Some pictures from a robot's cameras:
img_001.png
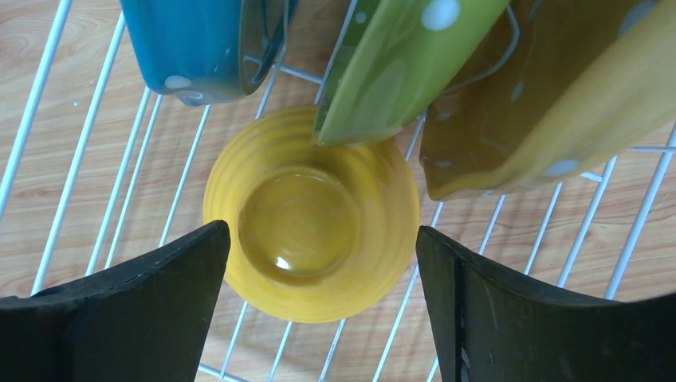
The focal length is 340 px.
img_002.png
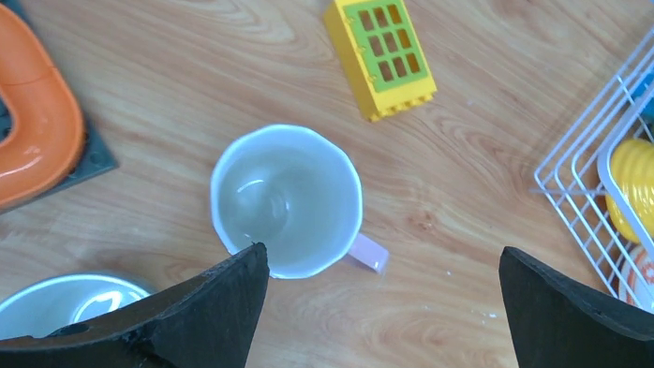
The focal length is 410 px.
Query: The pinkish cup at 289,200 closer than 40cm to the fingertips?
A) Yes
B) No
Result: A)
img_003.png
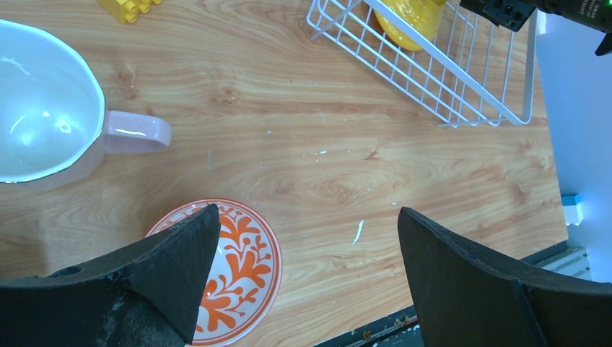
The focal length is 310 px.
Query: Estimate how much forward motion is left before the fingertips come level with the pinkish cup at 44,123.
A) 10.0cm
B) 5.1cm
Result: A)
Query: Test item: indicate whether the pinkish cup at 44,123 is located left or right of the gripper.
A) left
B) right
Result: A)
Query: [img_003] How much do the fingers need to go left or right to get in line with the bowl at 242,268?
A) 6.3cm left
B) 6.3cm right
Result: A)
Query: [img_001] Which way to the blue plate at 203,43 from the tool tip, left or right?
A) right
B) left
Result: B)
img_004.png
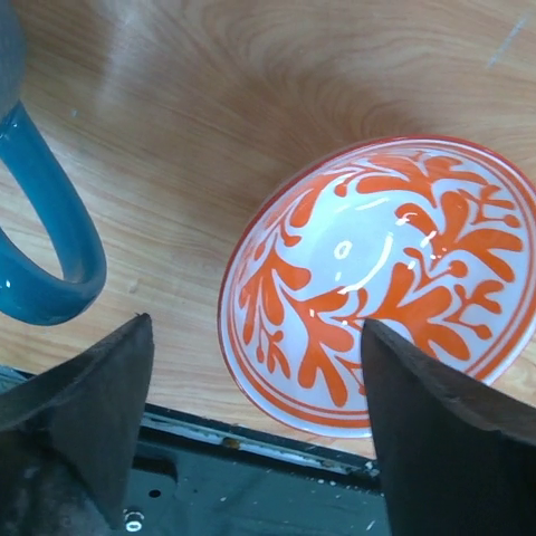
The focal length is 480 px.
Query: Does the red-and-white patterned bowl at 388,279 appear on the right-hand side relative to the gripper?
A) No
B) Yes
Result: B)
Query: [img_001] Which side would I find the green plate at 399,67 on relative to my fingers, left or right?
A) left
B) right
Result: B)
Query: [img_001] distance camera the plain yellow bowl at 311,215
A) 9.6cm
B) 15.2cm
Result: B)
